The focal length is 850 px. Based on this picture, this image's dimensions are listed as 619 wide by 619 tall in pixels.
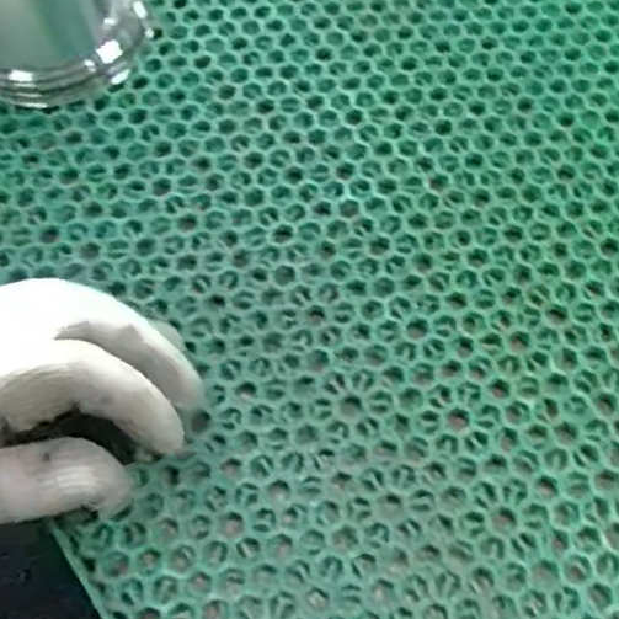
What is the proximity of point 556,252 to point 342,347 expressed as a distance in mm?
104

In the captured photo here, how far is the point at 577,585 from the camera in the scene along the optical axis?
0.307 metres

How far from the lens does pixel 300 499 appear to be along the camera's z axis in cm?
33.1

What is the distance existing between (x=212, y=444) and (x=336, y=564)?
6.7 centimetres

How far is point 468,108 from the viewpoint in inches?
15.91

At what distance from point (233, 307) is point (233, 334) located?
0.50 inches

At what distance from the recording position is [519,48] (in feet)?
1.376

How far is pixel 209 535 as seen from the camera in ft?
1.072

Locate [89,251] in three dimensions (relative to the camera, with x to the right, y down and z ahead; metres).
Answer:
(-0.095, -0.025, 0.382)

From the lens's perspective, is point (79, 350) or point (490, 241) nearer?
point (79, 350)

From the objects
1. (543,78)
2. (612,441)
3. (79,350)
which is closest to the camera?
(79,350)

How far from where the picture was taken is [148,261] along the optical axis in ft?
1.243

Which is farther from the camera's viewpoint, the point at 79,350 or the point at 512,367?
the point at 512,367

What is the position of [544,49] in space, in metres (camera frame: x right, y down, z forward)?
(0.118, -0.131, 0.418)

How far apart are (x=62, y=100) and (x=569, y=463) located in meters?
0.282

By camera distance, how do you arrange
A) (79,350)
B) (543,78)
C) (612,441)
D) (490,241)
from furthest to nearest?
(543,78) → (490,241) → (612,441) → (79,350)

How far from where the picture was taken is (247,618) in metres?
0.313

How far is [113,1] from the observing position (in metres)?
0.399

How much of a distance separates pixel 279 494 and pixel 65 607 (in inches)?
8.03

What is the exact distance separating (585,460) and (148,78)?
0.268 meters

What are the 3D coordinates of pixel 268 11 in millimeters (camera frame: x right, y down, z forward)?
(-20, -152, 436)

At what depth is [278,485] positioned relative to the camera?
333mm

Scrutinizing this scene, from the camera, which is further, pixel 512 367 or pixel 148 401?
pixel 512 367
